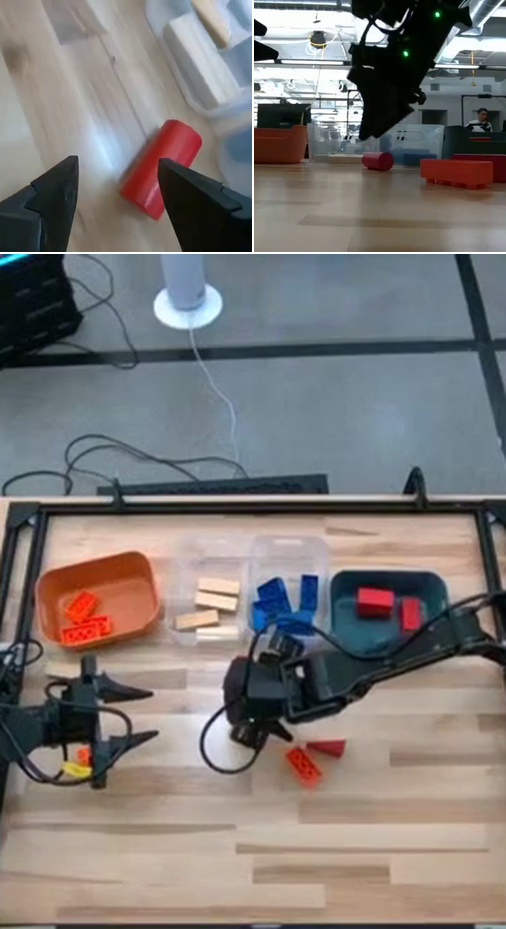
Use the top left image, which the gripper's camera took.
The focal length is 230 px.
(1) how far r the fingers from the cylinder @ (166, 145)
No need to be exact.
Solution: My estimate: 5cm.
